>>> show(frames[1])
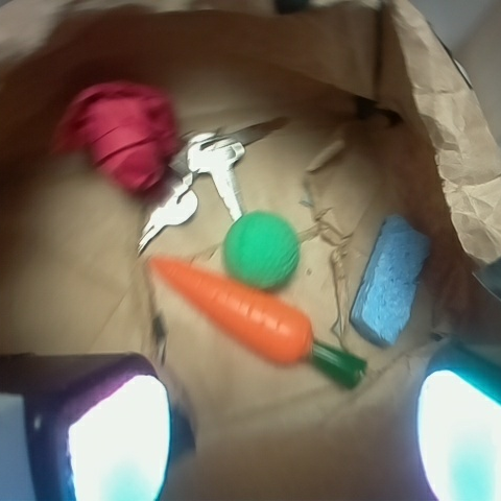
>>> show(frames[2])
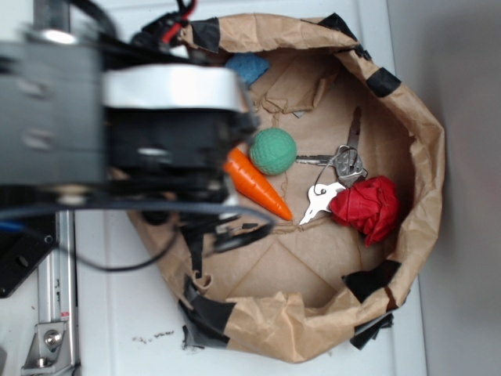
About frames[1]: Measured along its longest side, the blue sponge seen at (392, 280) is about 0.070 meters.
